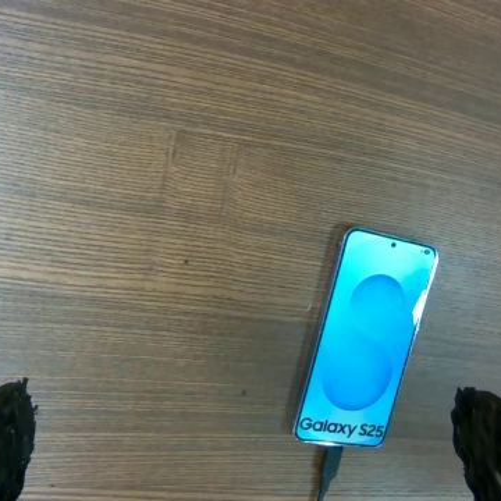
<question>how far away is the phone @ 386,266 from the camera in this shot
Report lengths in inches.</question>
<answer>11.6</answer>
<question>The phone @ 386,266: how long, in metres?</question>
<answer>0.145</answer>
